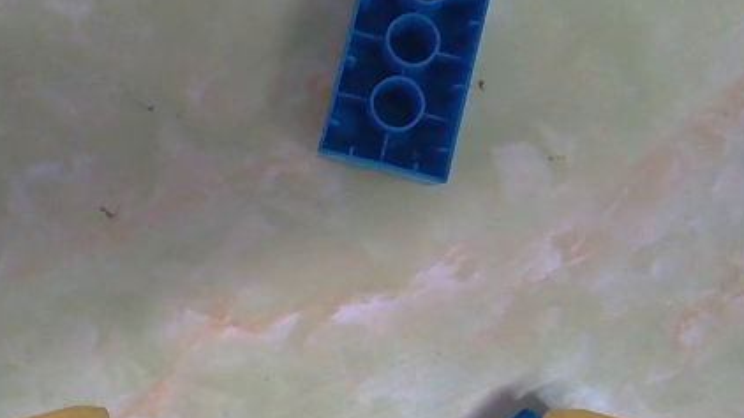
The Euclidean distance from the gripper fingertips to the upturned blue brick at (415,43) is 4 inches.
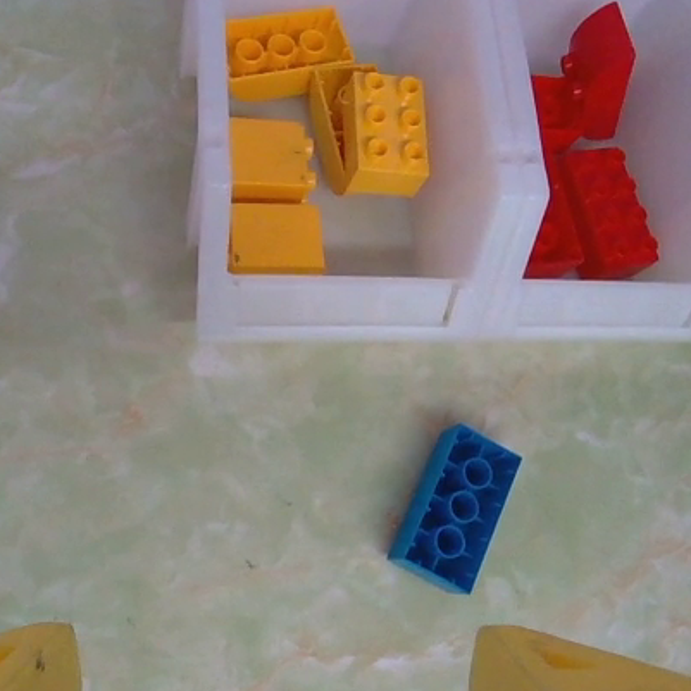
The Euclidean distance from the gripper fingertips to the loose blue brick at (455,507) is 8 inches.
